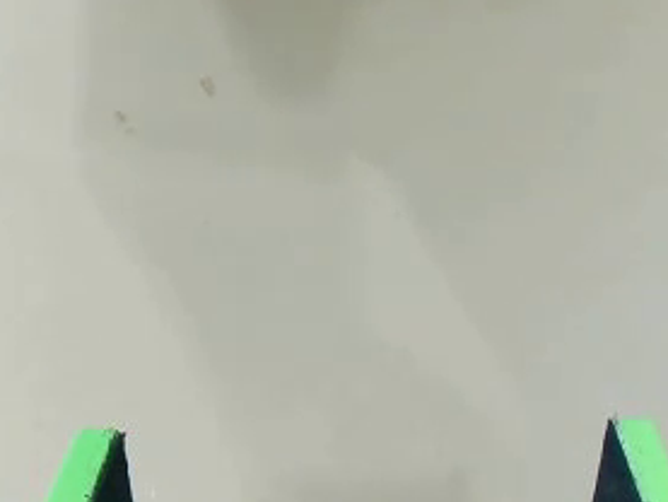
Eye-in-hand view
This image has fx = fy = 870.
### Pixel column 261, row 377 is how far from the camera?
Approximately 46.8 cm.

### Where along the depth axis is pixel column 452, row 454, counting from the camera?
Approximately 43.9 cm.

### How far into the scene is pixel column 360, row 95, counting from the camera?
Approximately 48.5 cm.

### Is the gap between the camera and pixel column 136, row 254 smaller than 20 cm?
No.

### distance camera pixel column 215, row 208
Approximately 49.0 cm.

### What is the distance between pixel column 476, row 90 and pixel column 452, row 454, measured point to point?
Approximately 19.5 cm.

